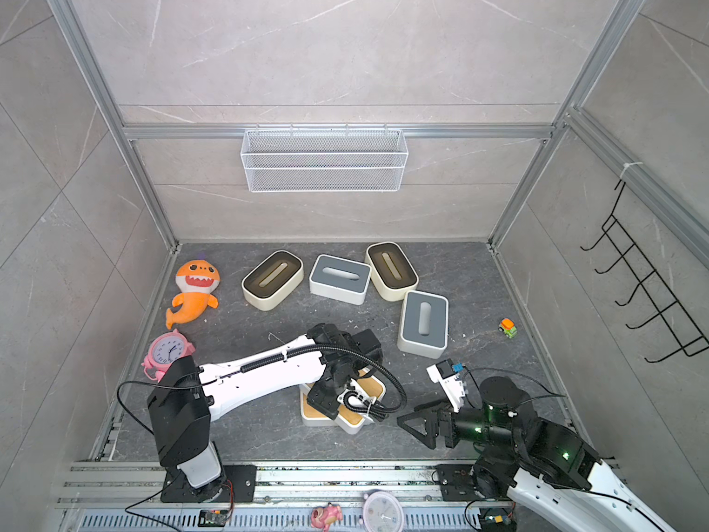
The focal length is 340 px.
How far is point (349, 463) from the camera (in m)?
0.78
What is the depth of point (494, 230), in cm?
124.1
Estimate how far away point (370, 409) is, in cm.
63.0
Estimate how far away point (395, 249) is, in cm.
112.1
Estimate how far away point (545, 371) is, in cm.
94.4
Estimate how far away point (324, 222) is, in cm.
120.5
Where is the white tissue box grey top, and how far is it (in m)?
(425, 319), 0.998 m
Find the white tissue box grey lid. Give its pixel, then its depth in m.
(348, 279), 1.049 m
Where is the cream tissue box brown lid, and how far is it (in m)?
(393, 274), 1.060 m
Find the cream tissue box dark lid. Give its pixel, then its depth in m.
(266, 286), 1.025 m
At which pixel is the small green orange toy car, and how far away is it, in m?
(508, 326), 0.981 m
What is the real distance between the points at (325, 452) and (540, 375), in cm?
61.5
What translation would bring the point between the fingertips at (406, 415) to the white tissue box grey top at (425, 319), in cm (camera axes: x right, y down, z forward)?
13.5, -15.1, 31.0
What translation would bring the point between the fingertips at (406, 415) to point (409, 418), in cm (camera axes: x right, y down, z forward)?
-1.0, -2.0, -5.7
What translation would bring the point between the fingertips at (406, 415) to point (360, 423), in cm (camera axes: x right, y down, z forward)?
-9.0, 3.2, 3.6
